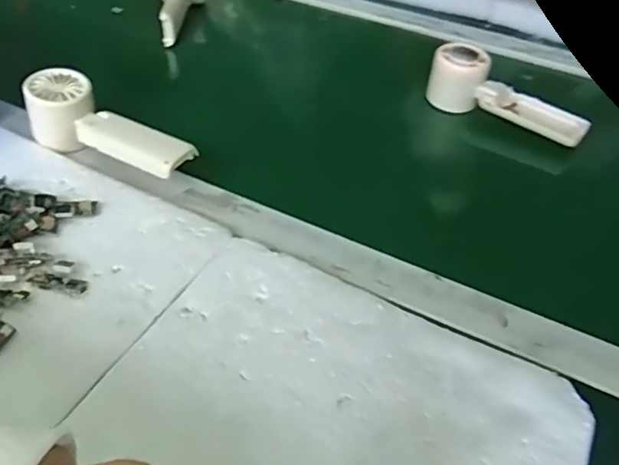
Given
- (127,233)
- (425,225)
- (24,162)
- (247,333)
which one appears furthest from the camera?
(425,225)

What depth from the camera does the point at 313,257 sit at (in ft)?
1.43

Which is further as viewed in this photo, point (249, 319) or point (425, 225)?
point (425, 225)

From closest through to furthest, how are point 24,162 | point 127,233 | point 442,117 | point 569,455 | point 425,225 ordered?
point 569,455 < point 127,233 < point 24,162 < point 442,117 < point 425,225

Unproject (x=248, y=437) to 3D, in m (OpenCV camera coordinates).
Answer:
(-0.036, 0.120, 0.330)

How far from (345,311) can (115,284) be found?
16.3 cm

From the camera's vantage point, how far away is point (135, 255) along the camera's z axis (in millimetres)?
417

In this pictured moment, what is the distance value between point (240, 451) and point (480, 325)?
0.18 m

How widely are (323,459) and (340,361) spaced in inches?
2.43

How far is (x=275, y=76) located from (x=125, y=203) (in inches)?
21.31

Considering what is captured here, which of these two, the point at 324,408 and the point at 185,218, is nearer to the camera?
the point at 324,408

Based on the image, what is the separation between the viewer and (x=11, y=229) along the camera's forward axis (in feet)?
1.33

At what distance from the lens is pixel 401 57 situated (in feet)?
2.83

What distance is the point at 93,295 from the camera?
388mm

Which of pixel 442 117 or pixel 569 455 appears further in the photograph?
pixel 442 117

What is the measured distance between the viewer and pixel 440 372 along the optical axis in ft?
1.17

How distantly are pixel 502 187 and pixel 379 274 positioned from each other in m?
0.52

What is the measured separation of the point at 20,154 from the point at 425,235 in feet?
2.00

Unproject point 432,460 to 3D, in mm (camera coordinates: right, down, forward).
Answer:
(69, 128, 318)

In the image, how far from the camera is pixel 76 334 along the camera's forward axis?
0.37 meters

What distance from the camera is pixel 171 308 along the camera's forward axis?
1.264 ft

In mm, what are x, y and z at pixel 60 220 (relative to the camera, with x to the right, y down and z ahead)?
(-189, -9, 428)

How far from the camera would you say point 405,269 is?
1.412 ft
